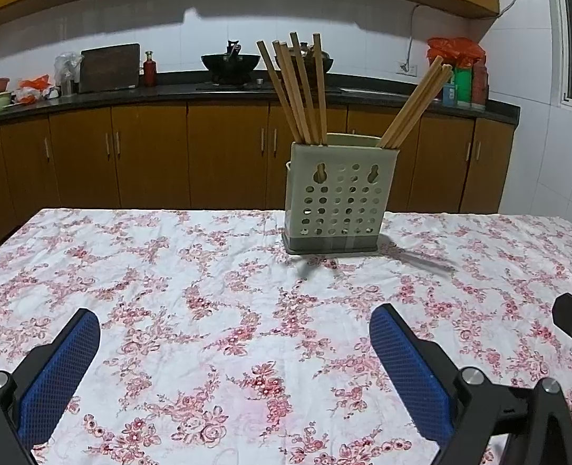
- Depth reading at the chopstick holder? (Use 'N/A' if it's out of view.)
- 40.5 centimetres.
- depth of the spot at (376, 185) relative to the floral tablecloth at (183, 295), how much more
(Use 'N/A' if it's out of view.)
- 7.1 centimetres.
- Camera-to-spot at (205, 154) range?
- 149.9 centimetres.
- Does the spot at (104, 145) sit beyond the 200 centimetres mark from the camera?
- Nope.
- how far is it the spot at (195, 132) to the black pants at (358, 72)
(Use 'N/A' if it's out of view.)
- N/A
